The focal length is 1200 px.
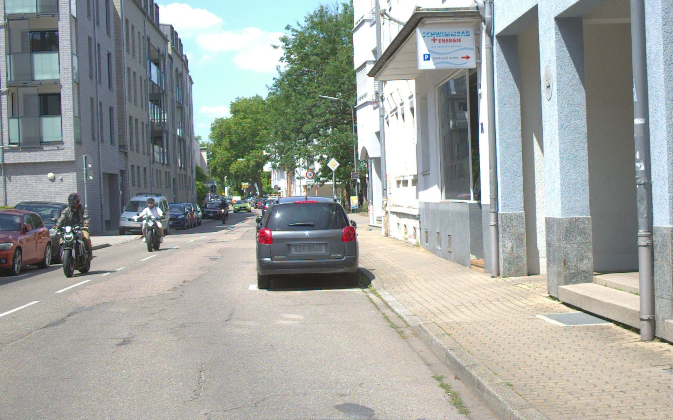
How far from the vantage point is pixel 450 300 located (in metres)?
16.4

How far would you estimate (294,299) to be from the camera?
18168 millimetres

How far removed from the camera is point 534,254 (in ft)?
59.5

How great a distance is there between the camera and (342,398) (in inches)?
368

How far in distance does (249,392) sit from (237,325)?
16.7 feet

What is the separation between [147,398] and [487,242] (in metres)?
12.0

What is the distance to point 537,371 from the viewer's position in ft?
31.6

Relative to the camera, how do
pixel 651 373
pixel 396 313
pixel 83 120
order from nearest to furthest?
1. pixel 651 373
2. pixel 396 313
3. pixel 83 120

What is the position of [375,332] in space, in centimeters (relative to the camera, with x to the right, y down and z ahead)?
(47, 143, 1358)

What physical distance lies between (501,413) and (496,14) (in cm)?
1072

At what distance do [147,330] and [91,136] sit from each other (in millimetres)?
41288

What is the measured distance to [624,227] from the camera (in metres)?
18.5

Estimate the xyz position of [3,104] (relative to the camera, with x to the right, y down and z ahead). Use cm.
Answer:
(-1431, -438, 5197)

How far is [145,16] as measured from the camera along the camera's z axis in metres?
74.4

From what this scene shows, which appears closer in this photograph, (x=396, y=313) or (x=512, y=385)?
(x=512, y=385)

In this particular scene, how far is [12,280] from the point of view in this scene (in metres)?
25.3

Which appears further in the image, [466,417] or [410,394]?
[410,394]

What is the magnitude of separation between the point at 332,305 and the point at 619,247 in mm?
4689

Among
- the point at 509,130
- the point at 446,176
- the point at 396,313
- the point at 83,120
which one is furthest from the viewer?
the point at 83,120

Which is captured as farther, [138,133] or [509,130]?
[138,133]

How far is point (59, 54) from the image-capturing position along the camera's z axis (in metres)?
52.1

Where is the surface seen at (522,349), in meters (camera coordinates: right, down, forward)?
(1.71, 1.30, 10.88)

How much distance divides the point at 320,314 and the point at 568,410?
7892mm
